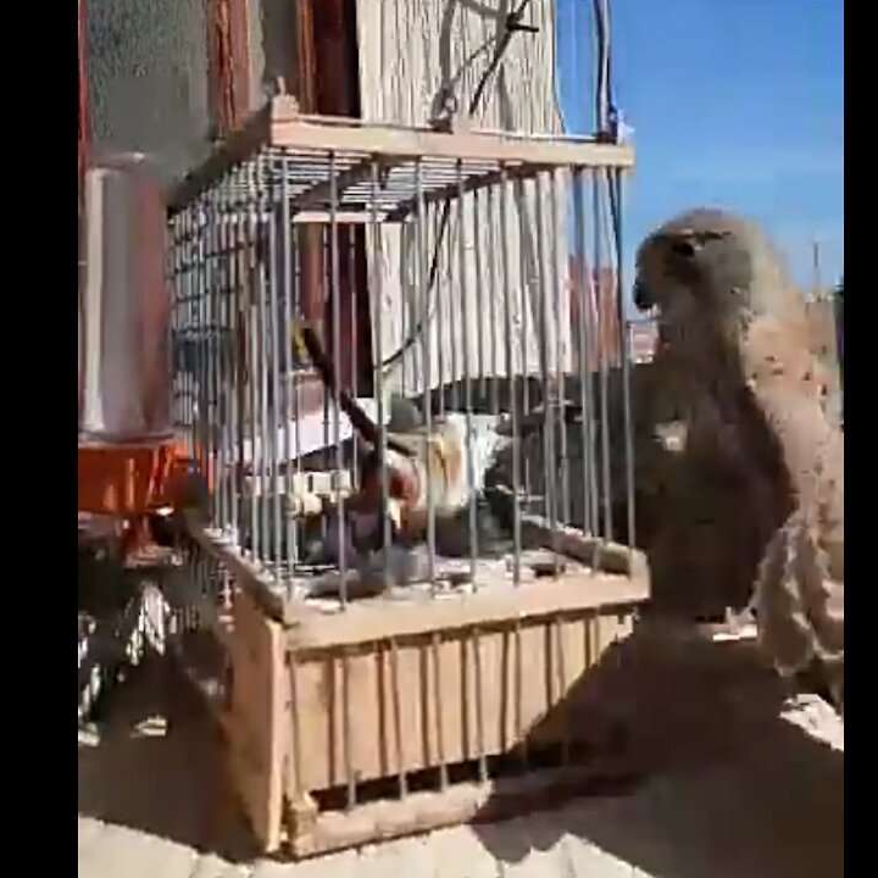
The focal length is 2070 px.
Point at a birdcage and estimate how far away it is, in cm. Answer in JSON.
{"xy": [288, 478], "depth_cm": 98.0}
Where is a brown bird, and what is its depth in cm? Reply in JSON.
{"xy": [743, 443], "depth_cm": 120.7}
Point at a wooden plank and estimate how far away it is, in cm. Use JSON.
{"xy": [459, 611], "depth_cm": 95.0}
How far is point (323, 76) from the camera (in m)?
1.541
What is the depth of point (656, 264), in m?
1.205
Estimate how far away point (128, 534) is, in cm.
117.1
